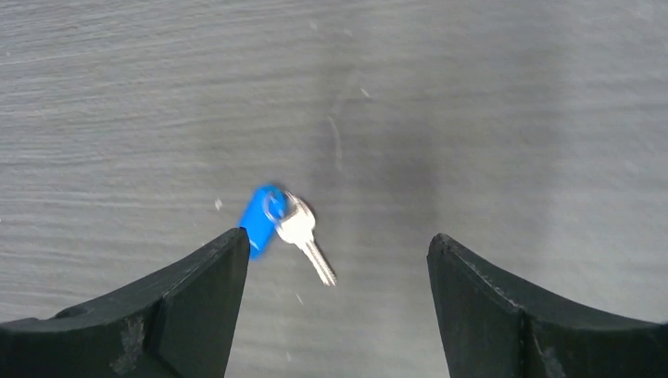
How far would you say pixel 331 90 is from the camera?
0.225 meters

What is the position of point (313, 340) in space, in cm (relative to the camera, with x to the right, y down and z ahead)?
(-1.1, 8.8, 23.1)

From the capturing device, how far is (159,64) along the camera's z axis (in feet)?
0.839

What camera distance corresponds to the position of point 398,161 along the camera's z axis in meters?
0.216

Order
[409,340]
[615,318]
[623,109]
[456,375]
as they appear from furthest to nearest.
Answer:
[409,340], [623,109], [456,375], [615,318]

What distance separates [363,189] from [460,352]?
0.123 meters

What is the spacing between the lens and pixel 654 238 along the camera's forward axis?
18.3cm

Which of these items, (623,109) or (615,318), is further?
(623,109)

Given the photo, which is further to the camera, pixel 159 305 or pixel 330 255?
pixel 330 255

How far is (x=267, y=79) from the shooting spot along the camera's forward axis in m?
0.236

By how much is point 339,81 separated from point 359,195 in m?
0.064

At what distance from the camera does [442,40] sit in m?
0.208

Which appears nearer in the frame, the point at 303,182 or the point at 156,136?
the point at 303,182

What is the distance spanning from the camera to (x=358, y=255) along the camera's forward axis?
22.3 centimetres

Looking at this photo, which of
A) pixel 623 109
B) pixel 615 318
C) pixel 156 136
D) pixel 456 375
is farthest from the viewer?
pixel 156 136

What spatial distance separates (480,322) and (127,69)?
26.3 cm

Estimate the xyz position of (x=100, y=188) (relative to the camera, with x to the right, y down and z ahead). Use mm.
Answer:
(-156, 0, 271)

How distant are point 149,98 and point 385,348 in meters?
0.210

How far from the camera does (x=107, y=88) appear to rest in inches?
10.53

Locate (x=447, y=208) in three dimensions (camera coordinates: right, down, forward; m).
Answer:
(0.060, 0.010, 0.209)

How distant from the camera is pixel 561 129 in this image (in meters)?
0.193

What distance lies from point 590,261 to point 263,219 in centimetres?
17.3

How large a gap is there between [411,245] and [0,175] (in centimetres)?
29.9
